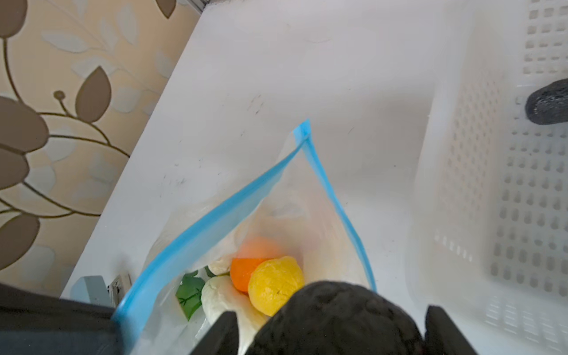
farther item, the surface at x=518, y=201 vs the surface at x=20, y=228: The surface at x=20, y=228.
point-to-point distance the surface at x=518, y=201–the surface at x=499, y=197: 15 millimeters.
measured distance the surface at x=20, y=228 to the surface at x=273, y=264: 578 millimeters.
more distant of the surface at x=273, y=264 / the surface at x=261, y=353: The surface at x=273, y=264.
measured depth of the surface at x=447, y=346: 71 millimeters.
